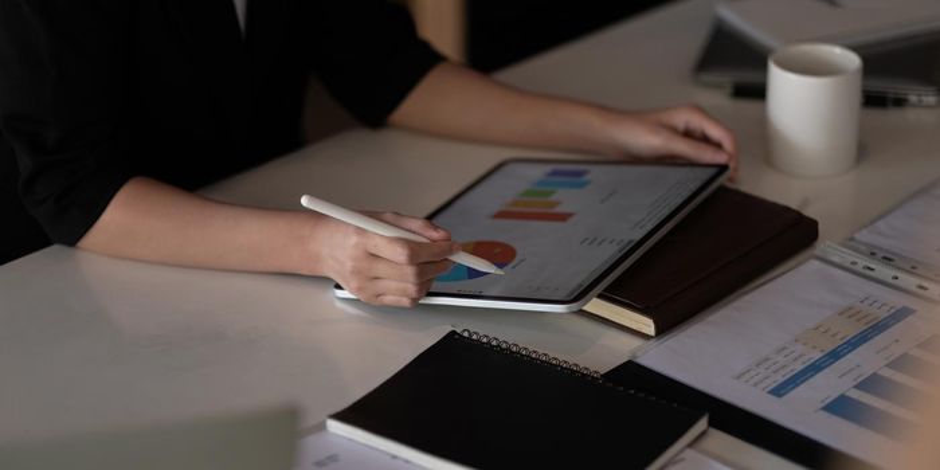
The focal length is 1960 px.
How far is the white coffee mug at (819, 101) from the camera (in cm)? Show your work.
Edges: (814, 42), (814, 177)
True span ≈ 11.3 cm
Span in pixels = 177 − 42 = 135 px
Depth = focal length × true span / span in pixels = 1960 × 11.3 / 135 = 164.1 cm
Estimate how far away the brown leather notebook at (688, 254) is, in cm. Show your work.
Edges: (598, 318), (786, 205)
True span ≈ 16.6 cm
Span in pixels = √((786 − 598)² + (318 − 205)²) = 219 px
Depth = focal length × true span / span in pixels = 1960 × 16.6 / 219 = 148.6 cm
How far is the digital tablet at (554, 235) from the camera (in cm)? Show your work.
Edges: (422, 301), (726, 168)
True span ≈ 26.2 cm
Span in pixels = √((726 − 422)² + (301 − 168)²) = 332 px
Depth = focal length × true span / span in pixels = 1960 × 26.2 / 332 = 154.7 cm
